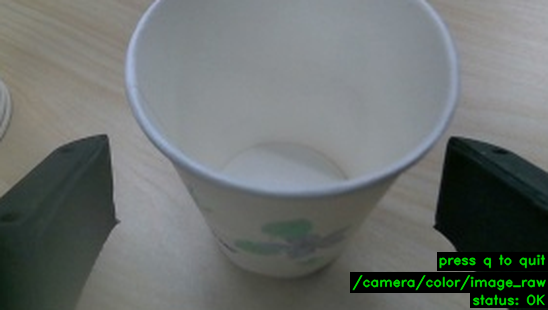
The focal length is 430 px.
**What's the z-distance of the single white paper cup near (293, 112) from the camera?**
15.8 centimeters

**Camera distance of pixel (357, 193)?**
7.9 centimeters

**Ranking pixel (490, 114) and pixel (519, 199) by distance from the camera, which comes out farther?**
pixel (490, 114)

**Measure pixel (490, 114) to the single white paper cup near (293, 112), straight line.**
8.9 centimeters

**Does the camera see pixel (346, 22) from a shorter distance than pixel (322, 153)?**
yep

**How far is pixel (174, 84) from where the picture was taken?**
11.5 centimeters

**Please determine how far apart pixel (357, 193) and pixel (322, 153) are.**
9.3 centimeters

